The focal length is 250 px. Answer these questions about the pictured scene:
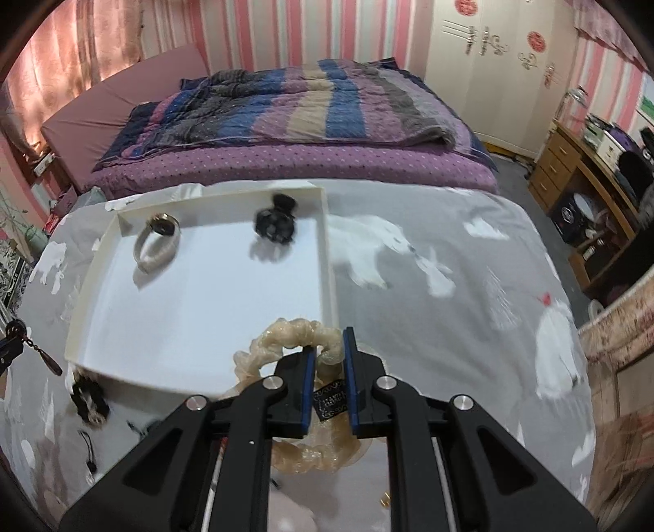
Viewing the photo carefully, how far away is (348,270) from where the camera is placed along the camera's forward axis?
0.272 metres

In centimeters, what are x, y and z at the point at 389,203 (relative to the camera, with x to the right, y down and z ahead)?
(8.6, -9.0, 33.3)

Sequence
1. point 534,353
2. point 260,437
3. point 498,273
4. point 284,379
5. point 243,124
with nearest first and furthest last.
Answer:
point 260,437
point 284,379
point 534,353
point 498,273
point 243,124

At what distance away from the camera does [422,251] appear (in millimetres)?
285

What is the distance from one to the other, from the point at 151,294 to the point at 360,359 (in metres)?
0.272

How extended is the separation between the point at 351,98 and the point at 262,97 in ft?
1.669

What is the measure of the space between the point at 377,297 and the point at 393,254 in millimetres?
59

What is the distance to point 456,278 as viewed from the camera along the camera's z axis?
265 mm

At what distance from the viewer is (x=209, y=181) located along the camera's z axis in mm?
941

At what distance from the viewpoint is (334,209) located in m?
0.325

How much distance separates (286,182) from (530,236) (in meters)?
0.406

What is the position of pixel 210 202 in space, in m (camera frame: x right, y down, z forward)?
(-0.153, -0.087, 0.297)

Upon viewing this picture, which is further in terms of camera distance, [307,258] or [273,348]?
[307,258]

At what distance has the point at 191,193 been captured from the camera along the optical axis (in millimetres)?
341

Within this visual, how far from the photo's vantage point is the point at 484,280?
0.264 metres

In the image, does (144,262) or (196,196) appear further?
(196,196)

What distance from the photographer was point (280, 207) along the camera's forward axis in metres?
0.280
